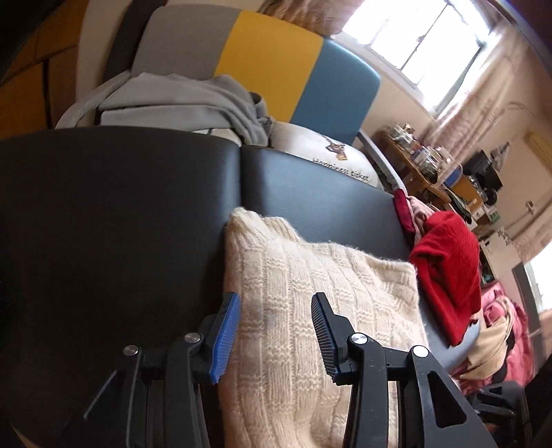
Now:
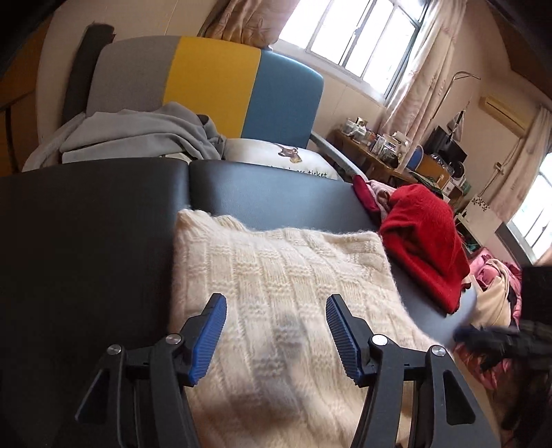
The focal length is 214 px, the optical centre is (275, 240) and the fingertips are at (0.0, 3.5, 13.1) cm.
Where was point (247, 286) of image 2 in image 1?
[301, 303]
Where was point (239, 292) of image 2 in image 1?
[293, 308]
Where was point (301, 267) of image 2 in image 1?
[346, 291]
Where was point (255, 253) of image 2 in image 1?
[307, 272]
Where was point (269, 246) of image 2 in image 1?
[319, 265]
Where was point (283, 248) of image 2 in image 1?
[330, 268]
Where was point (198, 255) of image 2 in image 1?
[254, 266]
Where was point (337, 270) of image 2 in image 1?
[374, 298]
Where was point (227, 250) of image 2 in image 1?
[283, 265]
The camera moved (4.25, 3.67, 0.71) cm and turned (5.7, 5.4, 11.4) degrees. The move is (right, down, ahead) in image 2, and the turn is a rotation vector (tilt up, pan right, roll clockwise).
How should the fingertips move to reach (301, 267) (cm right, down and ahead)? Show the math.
In image 1: (346, 291)
Lens distortion: too large to triangulate
Depth by eye ≈ 19.4 cm
Right of the camera = (x - centre x) × depth / focal length = (301 - 275) × 19.4 / 214 = 2.4 cm
Down from the camera = (y - centre y) × depth / focal length = (267 - 240) × 19.4 / 214 = 2.4 cm
From the fingertips = (right, down, depth) - fingertips = (2.4, 2.4, 19.4) - (0.0, 3.5, 13.1) = (2.4, -1.1, 6.3) cm
Would the fingertips close on that exact spot? no
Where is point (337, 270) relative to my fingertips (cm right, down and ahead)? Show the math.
In image 1: (374, 298)
Lens distortion: too large to triangulate
Depth by eye ≈ 20.0 cm
Right of the camera ≈ 6.0 cm
Down from the camera ≈ 2.8 cm
From the fingertips = (right, down, depth) - fingertips = (6.0, 2.8, 20.0) - (0.0, 3.5, 13.1) = (6.0, -0.7, 6.9) cm
Would the fingertips close on that exact spot? no
